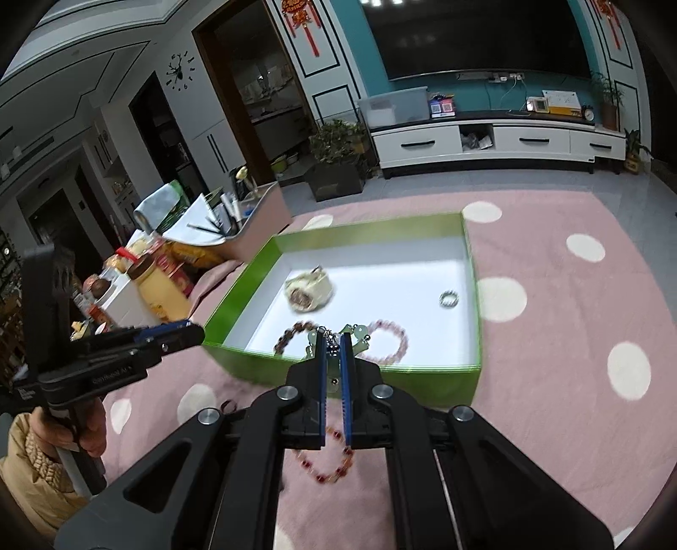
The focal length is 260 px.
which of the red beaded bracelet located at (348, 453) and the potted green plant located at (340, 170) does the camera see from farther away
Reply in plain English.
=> The potted green plant lies farther out.
